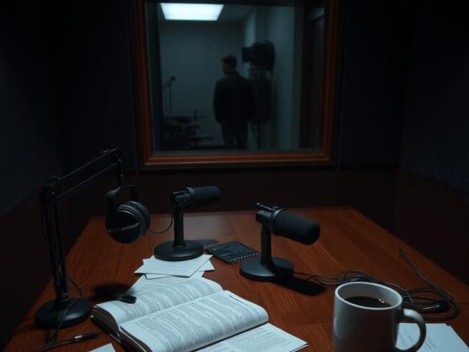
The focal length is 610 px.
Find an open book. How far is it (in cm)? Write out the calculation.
Pixel: (194, 332)
Opposite edges: (94, 311), (303, 346)
Size in the image = sqrt((303 - 94)^2 + (346 - 311)^2) = 212 px
Physical size: about 27.8 cm
Depth = focal length * physical size / size in the image = 610 * 27.8 / 212 = 80.0 cm
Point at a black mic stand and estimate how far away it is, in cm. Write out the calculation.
Pixel: (53, 236)
Opposite edges: (53, 327), (79, 167)
Size in the image = sqrt((79 - 53)^2 + (327 - 167)^2) = 162 px
Physical size: about 22.5 cm
Depth = focal length * physical size / size in the image = 610 * 22.5 / 162 = 84.7 cm
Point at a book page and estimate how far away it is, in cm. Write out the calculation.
Pixel: (191, 326)
Opposite edges: (127, 342), (262, 308)
Size in the image = sqrt((262 - 127)^2 + (342 - 308)^2) = 139 px
Physical size: about 18.4 cm
Depth = focal length * physical size / size in the image = 610 * 18.4 / 139 = 80.7 cm
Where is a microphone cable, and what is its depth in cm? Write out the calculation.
Pixel: (411, 298)
Opposite edges: (294, 272), (459, 307)
Size in the image = sqrt((459 - 294)^2 + (307 - 272)^2) = 169 px
Physical size: about 25.2 cm
Depth = focal length * physical size / size in the image = 610 * 25.2 / 169 = 91.0 cm
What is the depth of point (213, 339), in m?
0.79
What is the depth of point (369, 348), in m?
0.70
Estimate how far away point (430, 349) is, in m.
0.78
